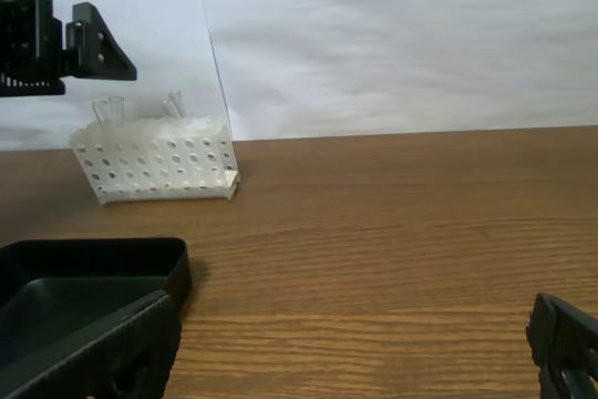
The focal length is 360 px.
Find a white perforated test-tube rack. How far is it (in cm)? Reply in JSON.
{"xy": [161, 165], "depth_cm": 45.0}
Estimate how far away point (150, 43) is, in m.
0.548
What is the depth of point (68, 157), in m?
0.605
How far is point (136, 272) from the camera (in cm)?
35.4
